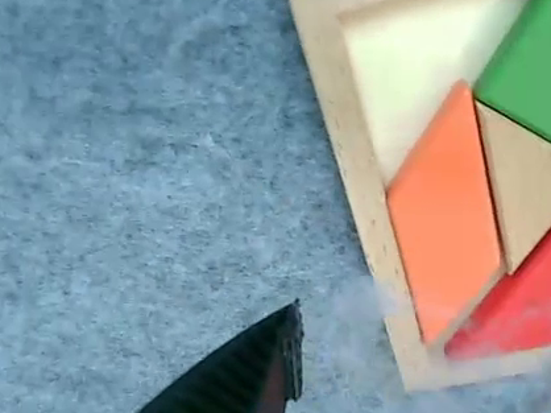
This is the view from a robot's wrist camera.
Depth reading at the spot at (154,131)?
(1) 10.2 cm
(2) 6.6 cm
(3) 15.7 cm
(3) 15.7 cm
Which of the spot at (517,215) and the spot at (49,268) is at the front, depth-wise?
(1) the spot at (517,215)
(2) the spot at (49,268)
(1) the spot at (517,215)
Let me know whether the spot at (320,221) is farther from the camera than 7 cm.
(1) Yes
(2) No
(1) Yes
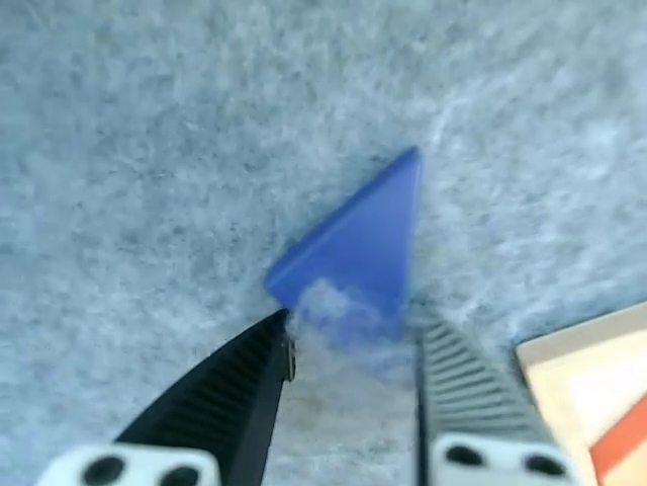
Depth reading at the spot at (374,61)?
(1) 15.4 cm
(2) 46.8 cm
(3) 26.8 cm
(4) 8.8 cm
(4) 8.8 cm
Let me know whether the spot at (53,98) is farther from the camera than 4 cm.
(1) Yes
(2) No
(1) Yes
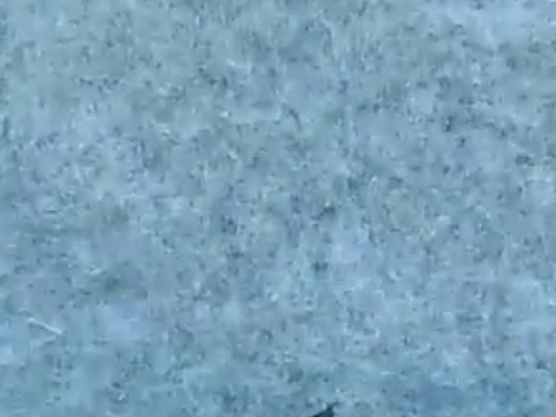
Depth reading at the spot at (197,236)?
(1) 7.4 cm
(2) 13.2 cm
(2) 13.2 cm
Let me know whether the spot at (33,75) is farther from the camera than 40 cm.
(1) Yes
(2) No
(2) No
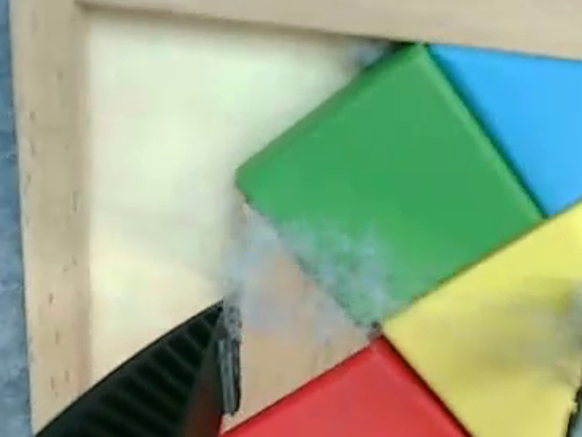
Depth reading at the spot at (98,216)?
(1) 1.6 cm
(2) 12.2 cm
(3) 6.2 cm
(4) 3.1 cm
(2) 12.2 cm
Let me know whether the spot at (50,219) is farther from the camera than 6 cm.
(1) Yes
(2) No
(1) Yes
